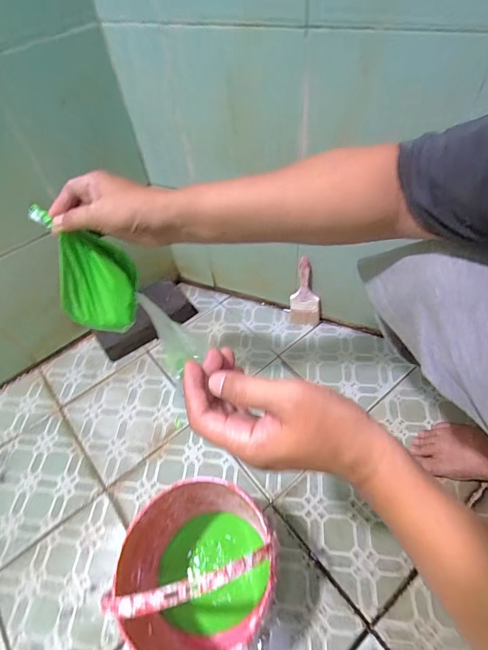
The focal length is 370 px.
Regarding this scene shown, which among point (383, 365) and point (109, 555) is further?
point (383, 365)

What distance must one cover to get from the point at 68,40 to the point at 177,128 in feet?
0.602

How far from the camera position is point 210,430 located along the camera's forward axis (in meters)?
0.248

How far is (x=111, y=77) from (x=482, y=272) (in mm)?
607

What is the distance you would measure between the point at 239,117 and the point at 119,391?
0.561m

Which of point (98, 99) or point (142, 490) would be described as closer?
point (98, 99)

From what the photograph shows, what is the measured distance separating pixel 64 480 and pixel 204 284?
506mm

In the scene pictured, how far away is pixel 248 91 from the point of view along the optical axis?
0.511 m

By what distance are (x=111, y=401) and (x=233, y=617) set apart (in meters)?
0.432

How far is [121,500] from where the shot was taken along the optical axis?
63.4 cm

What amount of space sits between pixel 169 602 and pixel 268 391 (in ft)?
0.727

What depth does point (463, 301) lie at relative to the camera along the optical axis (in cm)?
34.7

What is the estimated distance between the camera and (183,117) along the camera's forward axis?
0.601 m

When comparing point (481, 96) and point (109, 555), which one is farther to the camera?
point (109, 555)

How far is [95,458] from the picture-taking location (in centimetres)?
67.8

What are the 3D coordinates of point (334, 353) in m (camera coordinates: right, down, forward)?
(0.191, 0.059, 0.773)

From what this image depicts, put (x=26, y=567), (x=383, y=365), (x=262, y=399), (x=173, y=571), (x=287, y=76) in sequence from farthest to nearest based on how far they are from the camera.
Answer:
1. (x=383, y=365)
2. (x=26, y=567)
3. (x=173, y=571)
4. (x=287, y=76)
5. (x=262, y=399)

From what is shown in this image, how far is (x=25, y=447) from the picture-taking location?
27.64 inches

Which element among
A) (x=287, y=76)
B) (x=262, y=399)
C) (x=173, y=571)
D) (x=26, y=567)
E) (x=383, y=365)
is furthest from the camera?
(x=383, y=365)

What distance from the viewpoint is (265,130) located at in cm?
54.4

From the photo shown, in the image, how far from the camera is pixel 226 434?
245 millimetres

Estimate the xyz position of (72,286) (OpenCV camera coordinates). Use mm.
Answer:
(-211, -47, 451)

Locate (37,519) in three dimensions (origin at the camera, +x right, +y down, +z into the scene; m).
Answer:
(-0.349, 0.329, 0.619)
